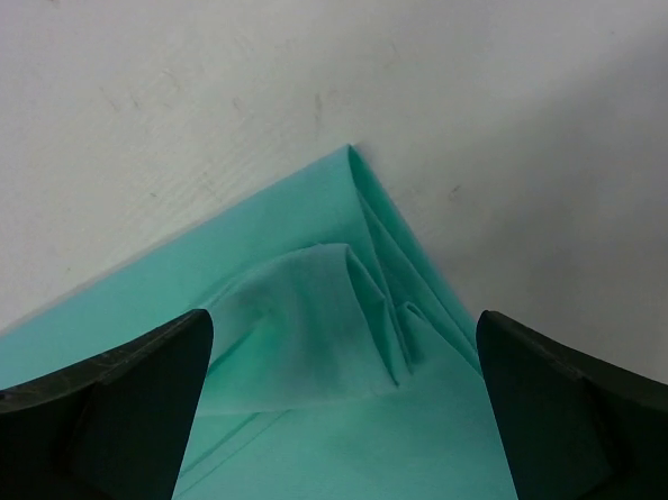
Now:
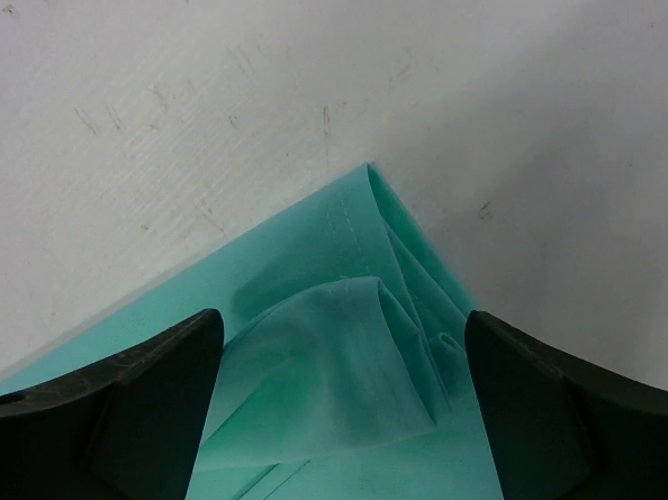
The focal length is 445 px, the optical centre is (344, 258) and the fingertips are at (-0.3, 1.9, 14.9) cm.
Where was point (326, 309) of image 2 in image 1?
[300, 273]
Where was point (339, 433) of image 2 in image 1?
[309, 387]
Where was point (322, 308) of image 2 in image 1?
[297, 272]
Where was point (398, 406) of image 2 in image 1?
[363, 366]
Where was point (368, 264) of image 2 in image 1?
[342, 234]
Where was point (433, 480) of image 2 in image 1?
[399, 438]
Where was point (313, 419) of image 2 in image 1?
[286, 374]
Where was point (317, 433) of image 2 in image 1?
[289, 387]
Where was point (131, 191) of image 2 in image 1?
[143, 162]
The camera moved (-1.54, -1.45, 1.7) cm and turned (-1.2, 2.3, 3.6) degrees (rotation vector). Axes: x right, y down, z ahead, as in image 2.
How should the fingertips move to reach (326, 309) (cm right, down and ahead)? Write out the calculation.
In image 1: (300, 273)
Lens distortion: small
With the camera's turn undone = (300, 273) rotated by (1.2, -2.3, -3.6) degrees = (283, 267)
Shift in x = 283 - 326 = -43 px
Pixels from centre = 283 - 344 = -61 px
Depth = (focal length × move right - pixels from centre × move ahead) / shift = (445 × (-1.54) - (-61) × 1.7) / (-43) = (-685.3 - (-103.7)) / (-43) = -581.6 / (-43) = 13.5 cm
Right of the camera = (x - centre x) × depth / focal length = (326 - 344) × 13.5 / 445 = -0.5 cm
Down from the camera = (y - centre y) × depth / focal length = (309 - 258) × 13.5 / 445 = 1.5 cm
Offset = (right, down, depth) - fingertips = (-0.5, 1.5, 13.5) - (-0.3, 1.9, 14.9) = (-0.2, -0.4, -1.4) cm
Between the fingers? maybe
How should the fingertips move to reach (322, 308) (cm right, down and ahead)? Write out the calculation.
In image 1: (297, 272)
Lens distortion: small
With the camera's turn undone = (297, 272) rotated by (1.2, -2.3, -3.6) degrees = (280, 266)
Shift in x = 280 - 322 = -42 px
Pixels from centre = 280 - 344 = -64 px
Depth = (focal length × move right - pixels from centre × move ahead) / shift = (445 × (-1.54) - (-64) × 1.7) / (-42) = (-685.3 - (-108.8)) / (-42) = -576.5 / (-42) = 13.7 cm
Right of the camera = (x - centre x) × depth / focal length = (322 - 344) × 13.7 / 445 = -0.7 cm
Down from the camera = (y - centre y) × depth / focal length = (308 - 258) × 13.7 / 445 = 1.5 cm
Offset = (right, down, depth) - fingertips = (-0.7, 1.5, 13.7) - (-0.3, 1.9, 14.9) = (-0.4, -0.4, -1.2) cm
Between the fingers? maybe
